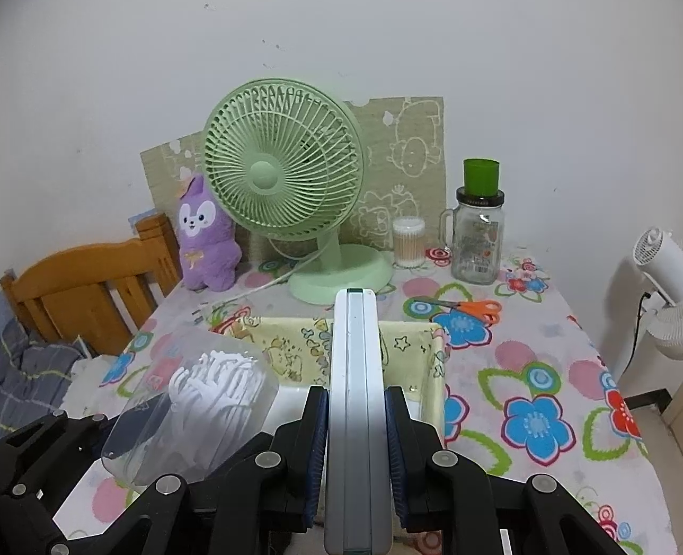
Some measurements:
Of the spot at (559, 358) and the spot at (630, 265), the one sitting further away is the spot at (630, 265).
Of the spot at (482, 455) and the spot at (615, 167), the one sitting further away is the spot at (615, 167).
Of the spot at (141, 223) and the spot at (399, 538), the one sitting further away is the spot at (141, 223).
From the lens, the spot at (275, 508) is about 2.4 inches away.
